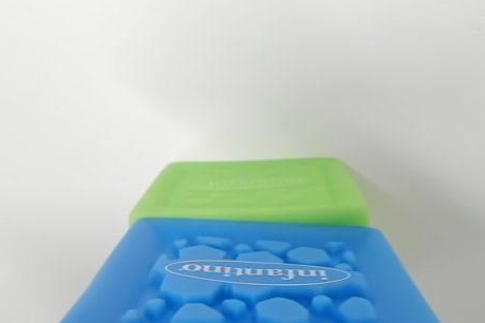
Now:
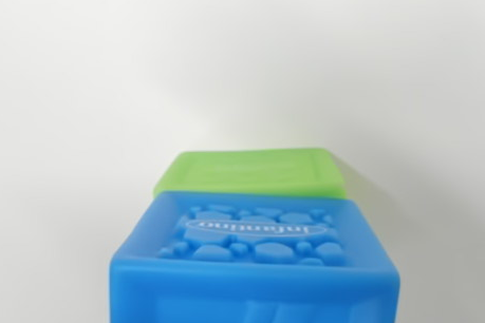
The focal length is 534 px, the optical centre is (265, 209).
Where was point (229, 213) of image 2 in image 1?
[223, 249]
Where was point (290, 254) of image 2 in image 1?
[303, 317]
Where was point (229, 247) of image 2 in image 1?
[221, 306]
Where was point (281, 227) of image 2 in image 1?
[290, 270]
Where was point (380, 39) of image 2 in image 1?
[402, 33]
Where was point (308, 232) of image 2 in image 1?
[326, 279]
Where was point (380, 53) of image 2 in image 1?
[402, 49]
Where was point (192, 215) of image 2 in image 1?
[175, 253]
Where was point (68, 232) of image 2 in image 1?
[39, 255]
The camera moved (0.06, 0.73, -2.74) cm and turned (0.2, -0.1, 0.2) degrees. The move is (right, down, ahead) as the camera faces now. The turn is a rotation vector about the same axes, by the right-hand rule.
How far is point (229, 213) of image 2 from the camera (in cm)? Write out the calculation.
Match in image 1: (223, 249)
Lens distortion: small
With the camera's turn undone = (223, 249) rotated by (-0.2, 0.1, -0.2) degrees = (224, 251)
Disparity in y = 251 - 213 = 38 px
Pixels from centre = 251 - 209 = 42 px
Depth = (focal length * move down - pixels from centre * move ahead) / disparity = (534 * 0.73 - 42 * (-2.74)) / 38 = (389.82 - (-115.08)) / 38 = 504.9 / 38 = 13.3 cm
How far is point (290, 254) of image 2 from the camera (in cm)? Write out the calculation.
Match in image 1: (303, 317)
Lens distortion: small
With the camera's turn undone = (303, 317) rotated by (-0.2, 0.1, -0.2) degrees = (304, 319)
Disparity in y = 319 - 254 = 65 px
Pixels from centre = 319 - 209 = 110 px
Depth = (focal length * move down - pixels from centre * move ahead) / disparity = (534 * 0.73 - 110 * (-2.74)) / 65 = (389.82 - (-301.4)) / 65 = 691.22 / 65 = 10.6 cm
